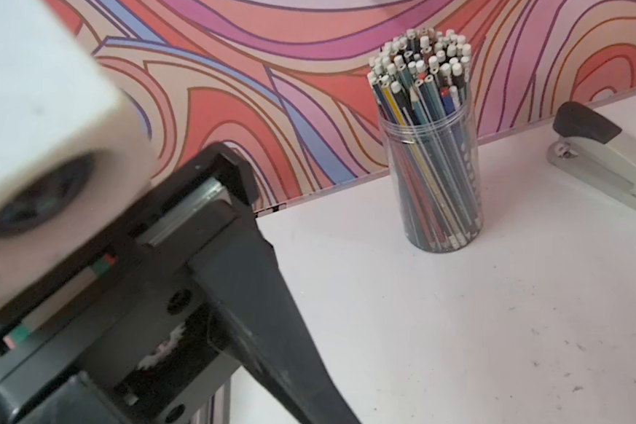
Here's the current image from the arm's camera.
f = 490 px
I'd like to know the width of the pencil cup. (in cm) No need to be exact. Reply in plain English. About 8 cm, judging by the image.
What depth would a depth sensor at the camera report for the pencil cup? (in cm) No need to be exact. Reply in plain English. 43 cm.
